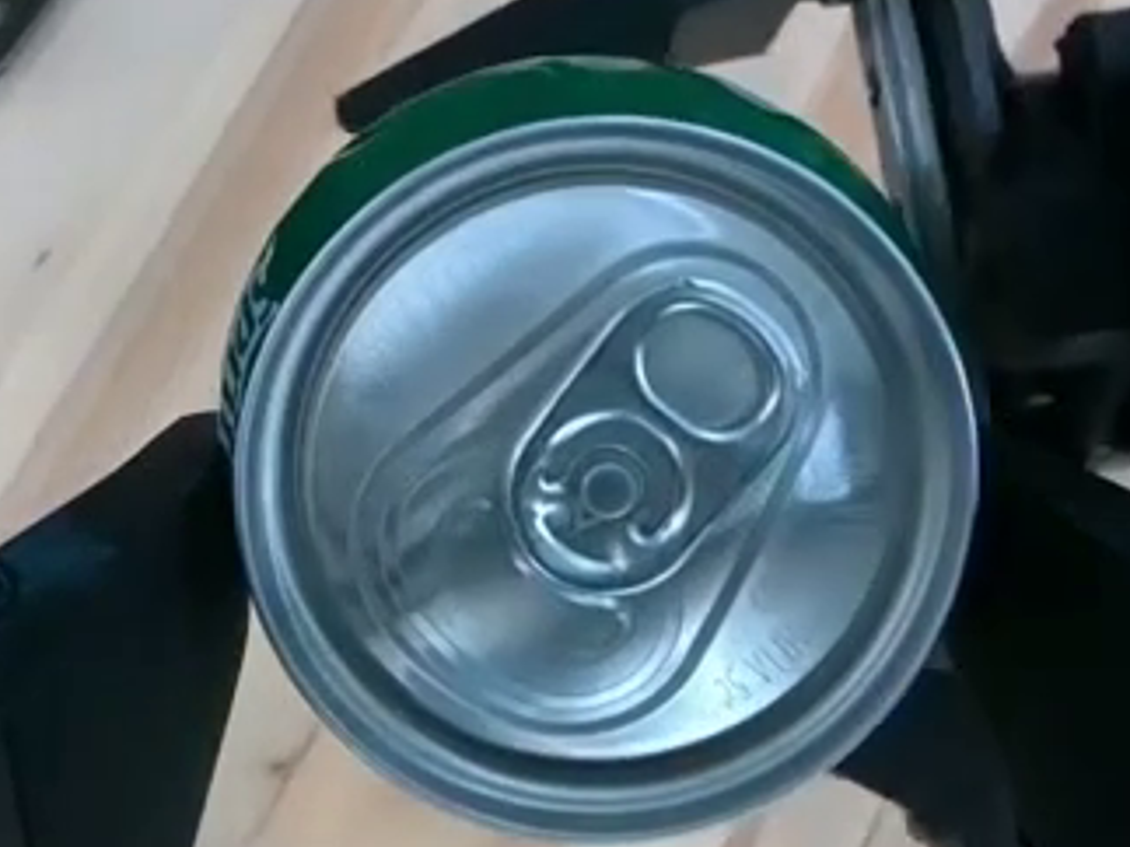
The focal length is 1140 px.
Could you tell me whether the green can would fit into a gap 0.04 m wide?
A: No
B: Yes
A
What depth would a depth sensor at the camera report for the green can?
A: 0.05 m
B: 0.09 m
B
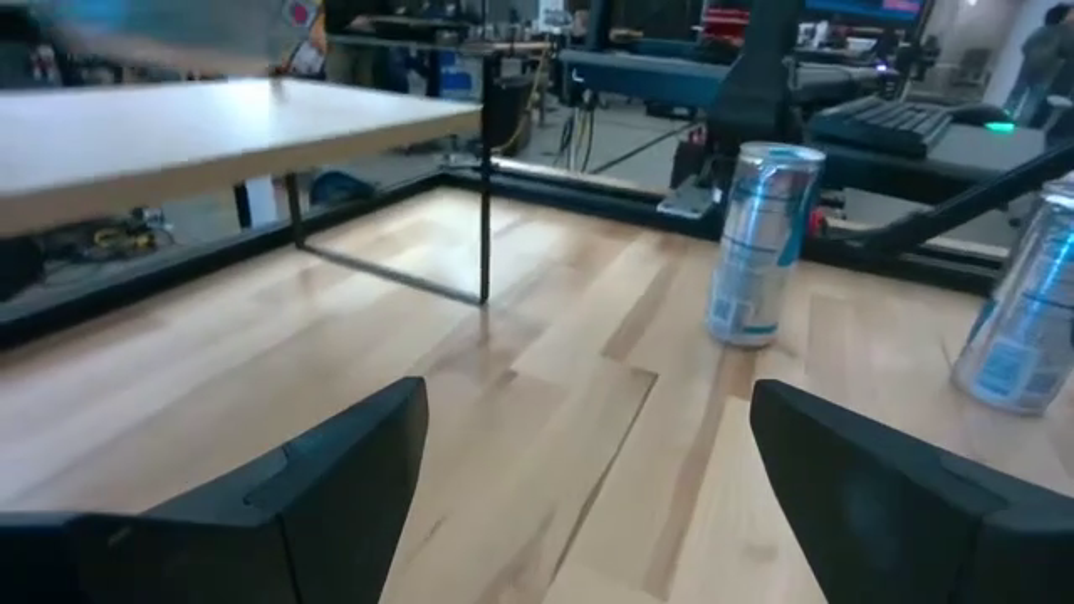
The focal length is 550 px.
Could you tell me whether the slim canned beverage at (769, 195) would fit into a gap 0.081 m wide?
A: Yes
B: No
A
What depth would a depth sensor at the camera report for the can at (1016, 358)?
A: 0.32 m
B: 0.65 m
A
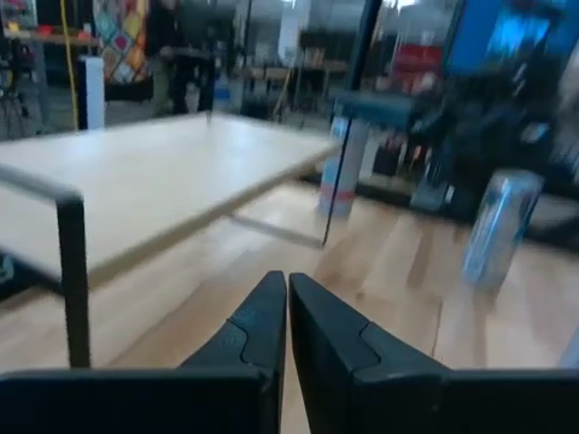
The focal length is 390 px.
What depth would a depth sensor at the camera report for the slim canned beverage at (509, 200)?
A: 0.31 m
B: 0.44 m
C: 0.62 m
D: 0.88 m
B
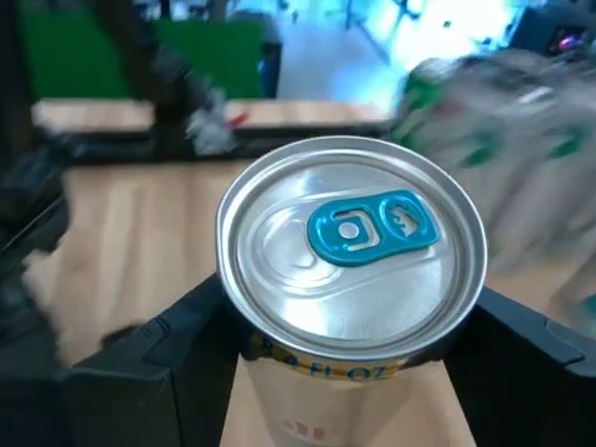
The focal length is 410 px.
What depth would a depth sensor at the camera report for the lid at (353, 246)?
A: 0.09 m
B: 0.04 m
A
